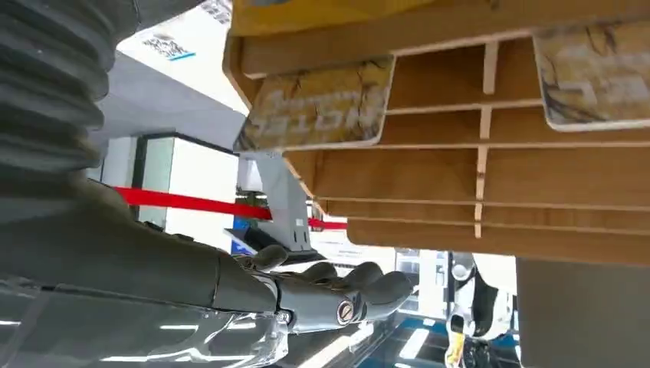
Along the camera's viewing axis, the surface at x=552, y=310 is 25.6 centimetres out.
